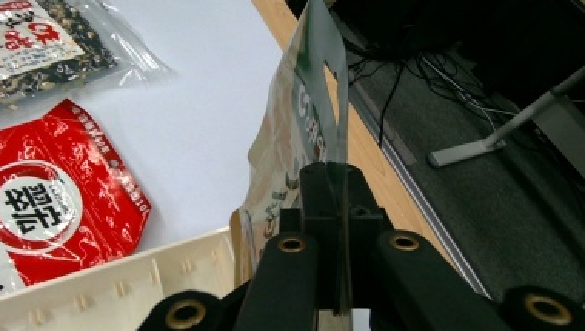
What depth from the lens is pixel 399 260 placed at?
0.064 metres

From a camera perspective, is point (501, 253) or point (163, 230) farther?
point (501, 253)

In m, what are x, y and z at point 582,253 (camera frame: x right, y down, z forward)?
(1.310, 0.396, 1.469)

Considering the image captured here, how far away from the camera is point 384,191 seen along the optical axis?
0.420m

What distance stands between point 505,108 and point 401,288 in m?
2.156

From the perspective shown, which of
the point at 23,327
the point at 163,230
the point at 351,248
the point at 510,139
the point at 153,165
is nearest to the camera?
the point at 351,248

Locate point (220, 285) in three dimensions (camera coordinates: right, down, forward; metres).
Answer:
(-0.060, 0.101, 0.283)

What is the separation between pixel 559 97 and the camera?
4.261ft

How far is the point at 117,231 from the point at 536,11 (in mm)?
2042

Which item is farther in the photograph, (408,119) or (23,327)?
(408,119)

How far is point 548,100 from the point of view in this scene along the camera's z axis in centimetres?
129.6

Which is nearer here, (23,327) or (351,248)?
(351,248)

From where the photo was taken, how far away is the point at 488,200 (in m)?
1.460

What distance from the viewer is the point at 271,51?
469 millimetres

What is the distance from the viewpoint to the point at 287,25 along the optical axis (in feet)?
1.717

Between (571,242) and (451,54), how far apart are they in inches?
46.33

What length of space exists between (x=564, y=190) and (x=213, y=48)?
1953mm

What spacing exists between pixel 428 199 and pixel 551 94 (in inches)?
24.58

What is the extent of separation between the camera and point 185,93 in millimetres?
385

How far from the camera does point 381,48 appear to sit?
166.9cm

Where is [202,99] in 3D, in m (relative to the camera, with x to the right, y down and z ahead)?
(-0.103, -0.076, 0.388)

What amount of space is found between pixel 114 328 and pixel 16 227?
0.112 metres

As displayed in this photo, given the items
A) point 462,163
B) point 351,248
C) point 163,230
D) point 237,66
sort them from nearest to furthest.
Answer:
point 351,248, point 163,230, point 237,66, point 462,163
